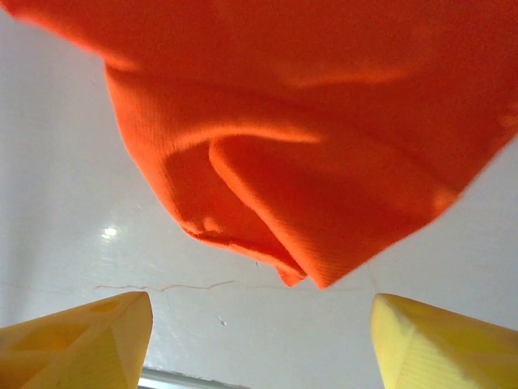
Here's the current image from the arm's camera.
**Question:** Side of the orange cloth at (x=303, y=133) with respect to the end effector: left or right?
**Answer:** Easy: right.

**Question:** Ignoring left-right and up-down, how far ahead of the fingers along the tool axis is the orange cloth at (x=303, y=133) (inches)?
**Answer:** 2.5 in in the pointing direction.

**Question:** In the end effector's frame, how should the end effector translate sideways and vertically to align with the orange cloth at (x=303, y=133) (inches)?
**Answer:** It's 0.7 in right and 1.4 in up in the gripper's frame.

